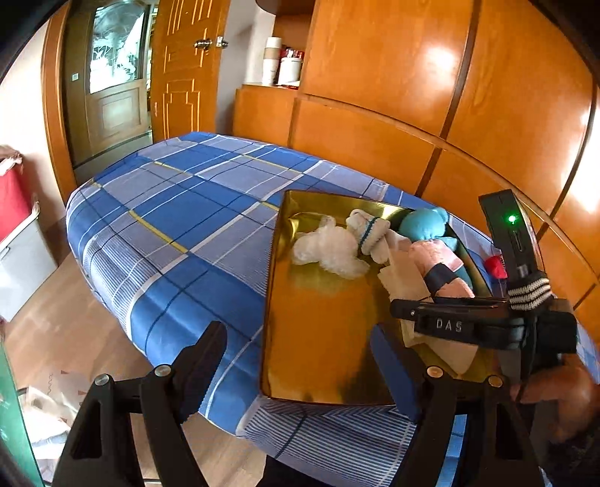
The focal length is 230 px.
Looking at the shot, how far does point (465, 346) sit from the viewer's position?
0.199 metres

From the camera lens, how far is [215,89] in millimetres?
820

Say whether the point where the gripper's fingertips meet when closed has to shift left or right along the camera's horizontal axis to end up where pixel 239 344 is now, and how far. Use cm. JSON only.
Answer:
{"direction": "left", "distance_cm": 5.3}

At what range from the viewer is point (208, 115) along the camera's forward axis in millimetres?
925

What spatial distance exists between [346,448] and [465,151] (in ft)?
1.970

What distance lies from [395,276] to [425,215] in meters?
0.141

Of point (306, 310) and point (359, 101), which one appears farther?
point (359, 101)

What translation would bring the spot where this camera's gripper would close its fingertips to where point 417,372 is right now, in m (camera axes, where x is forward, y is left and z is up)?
(-0.059, -0.045, -0.007)

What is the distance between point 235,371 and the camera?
0.591 feet

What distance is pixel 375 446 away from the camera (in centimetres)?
14.1

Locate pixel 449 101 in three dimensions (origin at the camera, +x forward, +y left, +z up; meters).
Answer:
(0.343, -0.342, 0.363)

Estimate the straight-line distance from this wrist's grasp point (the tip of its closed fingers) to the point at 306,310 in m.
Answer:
0.107

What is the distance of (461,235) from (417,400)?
48.7 centimetres

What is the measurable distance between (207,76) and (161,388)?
1.220 m

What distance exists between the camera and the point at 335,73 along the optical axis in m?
0.429

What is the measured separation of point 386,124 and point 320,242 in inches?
16.39

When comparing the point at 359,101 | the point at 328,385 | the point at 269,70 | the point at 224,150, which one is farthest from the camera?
the point at 269,70

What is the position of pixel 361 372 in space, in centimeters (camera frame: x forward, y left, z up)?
(19.4, -6.0, -10.6)

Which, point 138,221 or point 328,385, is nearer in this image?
point 328,385

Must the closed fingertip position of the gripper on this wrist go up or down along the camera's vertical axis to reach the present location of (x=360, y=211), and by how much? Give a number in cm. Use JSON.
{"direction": "up", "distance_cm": 9.9}

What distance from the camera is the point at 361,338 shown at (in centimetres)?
22.0

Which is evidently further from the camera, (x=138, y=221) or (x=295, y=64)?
(x=295, y=64)

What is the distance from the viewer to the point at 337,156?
574 millimetres

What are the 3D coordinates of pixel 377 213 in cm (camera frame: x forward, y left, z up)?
(34.0, -12.4, 7.4)

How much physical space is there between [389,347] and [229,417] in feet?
0.520

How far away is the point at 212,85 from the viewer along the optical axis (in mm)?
797

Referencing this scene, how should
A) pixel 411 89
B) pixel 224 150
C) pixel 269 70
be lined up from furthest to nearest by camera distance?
pixel 269 70
pixel 224 150
pixel 411 89
